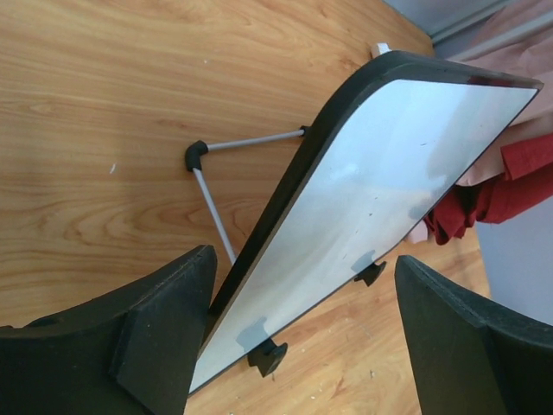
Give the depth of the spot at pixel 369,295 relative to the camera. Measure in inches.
15.8 inches
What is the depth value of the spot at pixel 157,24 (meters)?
0.281 meters
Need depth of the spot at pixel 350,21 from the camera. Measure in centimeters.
50.4 centimeters
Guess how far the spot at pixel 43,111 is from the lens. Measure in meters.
0.216 meters
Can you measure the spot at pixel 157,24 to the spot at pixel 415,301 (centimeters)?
26.8 centimeters
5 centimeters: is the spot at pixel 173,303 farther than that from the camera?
yes
